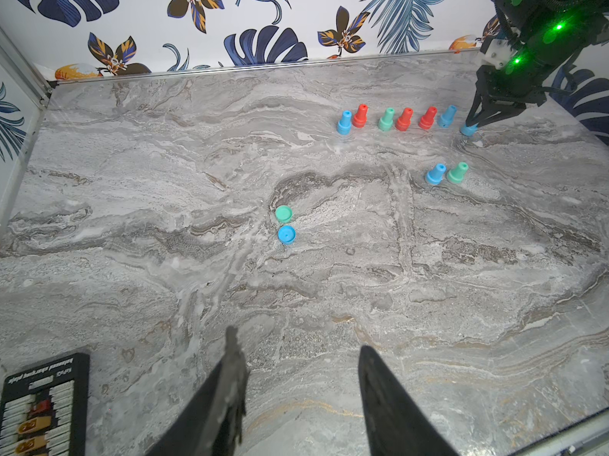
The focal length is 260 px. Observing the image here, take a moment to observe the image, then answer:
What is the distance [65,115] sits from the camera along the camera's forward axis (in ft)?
1.528

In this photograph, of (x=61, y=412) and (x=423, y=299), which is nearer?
(x=61, y=412)

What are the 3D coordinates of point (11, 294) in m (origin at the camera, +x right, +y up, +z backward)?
(-0.361, -0.077, -0.317)

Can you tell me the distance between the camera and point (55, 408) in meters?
0.257

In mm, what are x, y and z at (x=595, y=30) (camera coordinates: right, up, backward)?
(367, 234, -318)

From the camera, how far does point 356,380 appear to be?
1.007ft

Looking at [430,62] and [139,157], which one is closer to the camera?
[139,157]

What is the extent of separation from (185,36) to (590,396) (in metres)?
0.855

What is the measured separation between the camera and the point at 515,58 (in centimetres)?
38.1

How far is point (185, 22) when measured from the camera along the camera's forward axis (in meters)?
0.515

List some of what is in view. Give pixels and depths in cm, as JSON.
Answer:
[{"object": "loose blue stamp", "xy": [435, 174], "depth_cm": 44.3}, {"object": "table", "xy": [137, 190], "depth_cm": 40.2}, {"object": "blue cap", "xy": [286, 235], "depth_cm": 38.2}]

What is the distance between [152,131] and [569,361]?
70.7cm

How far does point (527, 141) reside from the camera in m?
0.538

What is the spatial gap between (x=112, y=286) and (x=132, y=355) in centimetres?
9.0

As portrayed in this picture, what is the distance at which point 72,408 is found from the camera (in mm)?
259

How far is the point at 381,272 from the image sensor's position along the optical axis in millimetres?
372

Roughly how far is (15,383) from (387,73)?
79.0 cm

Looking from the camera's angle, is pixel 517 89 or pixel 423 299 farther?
pixel 517 89
